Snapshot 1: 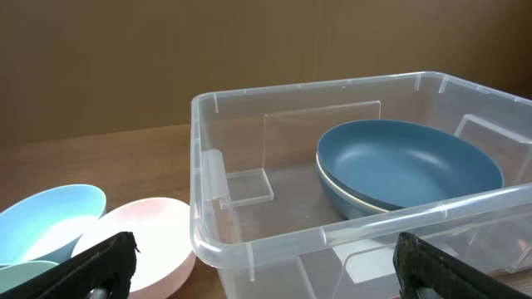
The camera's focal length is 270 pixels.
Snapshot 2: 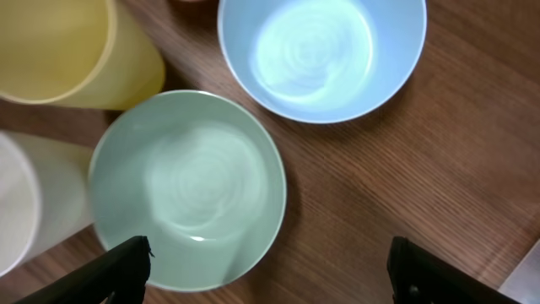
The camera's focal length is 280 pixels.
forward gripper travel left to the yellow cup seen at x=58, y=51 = 12 centimetres
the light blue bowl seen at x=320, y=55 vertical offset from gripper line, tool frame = Up by 5 centimetres
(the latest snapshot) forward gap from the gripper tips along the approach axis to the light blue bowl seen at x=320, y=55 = 14 centimetres
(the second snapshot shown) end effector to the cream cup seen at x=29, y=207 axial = 3 centimetres
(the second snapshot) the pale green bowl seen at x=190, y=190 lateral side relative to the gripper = Left
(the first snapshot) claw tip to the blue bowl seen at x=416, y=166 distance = 35 centimetres
